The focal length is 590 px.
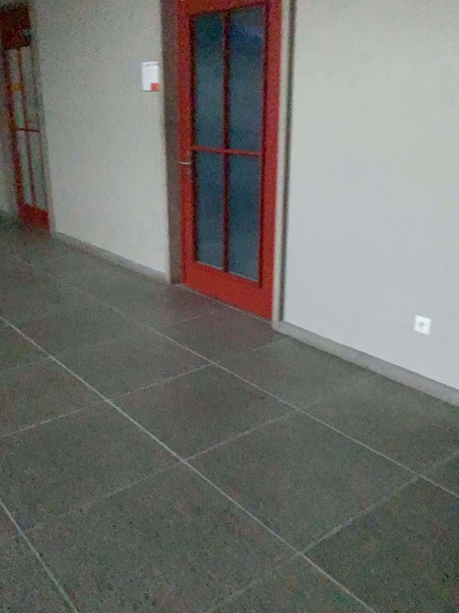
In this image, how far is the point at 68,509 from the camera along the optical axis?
7.23 feet

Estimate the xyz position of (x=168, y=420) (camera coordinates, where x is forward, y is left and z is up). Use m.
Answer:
(2.80, 0.29, -0.54)

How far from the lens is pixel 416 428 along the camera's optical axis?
2.74 m

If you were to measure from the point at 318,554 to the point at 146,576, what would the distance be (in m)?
0.57

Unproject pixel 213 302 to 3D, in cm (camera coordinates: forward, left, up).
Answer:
(440, 12, 3)

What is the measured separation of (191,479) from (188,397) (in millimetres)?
673

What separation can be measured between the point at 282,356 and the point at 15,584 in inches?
78.5

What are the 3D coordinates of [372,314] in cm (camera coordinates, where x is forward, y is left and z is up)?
(330, -79, -4)

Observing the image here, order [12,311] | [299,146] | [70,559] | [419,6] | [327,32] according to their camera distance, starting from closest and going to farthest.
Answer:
[70,559], [419,6], [327,32], [299,146], [12,311]

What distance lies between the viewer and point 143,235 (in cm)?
493

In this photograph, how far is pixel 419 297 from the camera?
3036mm

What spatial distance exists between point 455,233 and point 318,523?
4.92 feet

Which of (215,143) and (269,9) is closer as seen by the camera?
(269,9)

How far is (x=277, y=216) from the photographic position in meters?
3.72

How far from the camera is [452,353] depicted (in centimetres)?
295

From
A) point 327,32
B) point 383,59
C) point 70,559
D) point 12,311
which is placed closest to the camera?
point 70,559

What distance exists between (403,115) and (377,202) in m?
0.45

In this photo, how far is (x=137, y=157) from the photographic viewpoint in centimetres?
478

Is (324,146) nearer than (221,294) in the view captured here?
Yes

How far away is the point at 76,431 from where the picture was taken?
2.71 m

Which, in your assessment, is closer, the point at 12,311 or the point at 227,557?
the point at 227,557

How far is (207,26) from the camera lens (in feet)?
13.1

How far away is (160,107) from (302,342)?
2142 millimetres
